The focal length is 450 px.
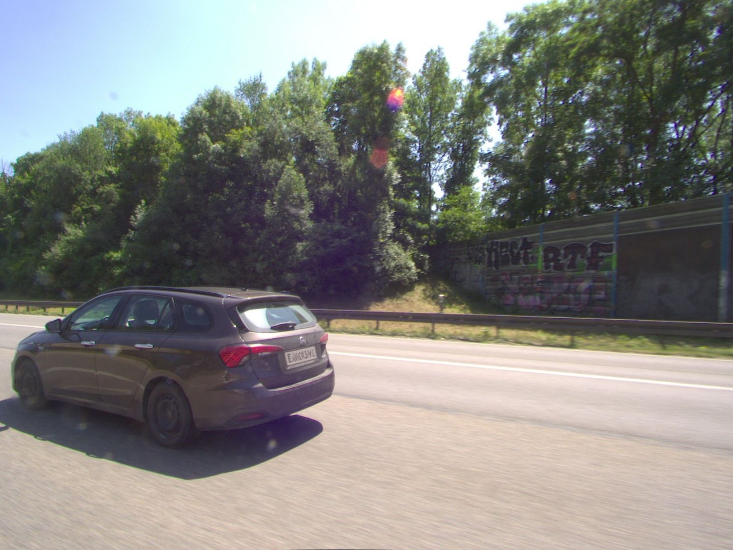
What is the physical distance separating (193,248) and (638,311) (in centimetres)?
2998

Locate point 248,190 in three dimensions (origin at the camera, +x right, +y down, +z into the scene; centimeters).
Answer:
(-816, -560, 3074)

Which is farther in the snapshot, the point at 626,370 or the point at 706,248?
the point at 706,248

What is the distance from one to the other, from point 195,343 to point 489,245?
24412 mm

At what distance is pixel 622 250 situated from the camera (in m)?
19.4

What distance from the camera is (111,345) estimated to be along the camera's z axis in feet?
14.7

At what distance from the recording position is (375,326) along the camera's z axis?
61.1 feet

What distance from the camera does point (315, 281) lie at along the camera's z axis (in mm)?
25379

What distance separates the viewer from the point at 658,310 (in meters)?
17.9

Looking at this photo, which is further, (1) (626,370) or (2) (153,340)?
(1) (626,370)

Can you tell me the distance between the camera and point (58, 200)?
44038mm

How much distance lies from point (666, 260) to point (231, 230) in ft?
78.8

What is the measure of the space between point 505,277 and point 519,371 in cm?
1767

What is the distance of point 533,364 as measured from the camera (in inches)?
366

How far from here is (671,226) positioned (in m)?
17.8

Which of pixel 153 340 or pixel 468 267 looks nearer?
pixel 153 340

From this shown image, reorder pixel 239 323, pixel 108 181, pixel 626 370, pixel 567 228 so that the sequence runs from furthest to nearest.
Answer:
pixel 108 181 → pixel 567 228 → pixel 626 370 → pixel 239 323

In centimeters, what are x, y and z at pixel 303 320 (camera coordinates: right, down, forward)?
(-63, 43, 441)

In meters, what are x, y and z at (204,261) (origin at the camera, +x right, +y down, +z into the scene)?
(-10.72, -0.85, 29.17)

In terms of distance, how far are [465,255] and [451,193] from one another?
855 cm

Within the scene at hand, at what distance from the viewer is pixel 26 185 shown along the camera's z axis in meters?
49.0

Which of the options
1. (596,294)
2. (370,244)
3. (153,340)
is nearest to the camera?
(153,340)

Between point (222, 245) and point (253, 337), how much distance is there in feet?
82.1
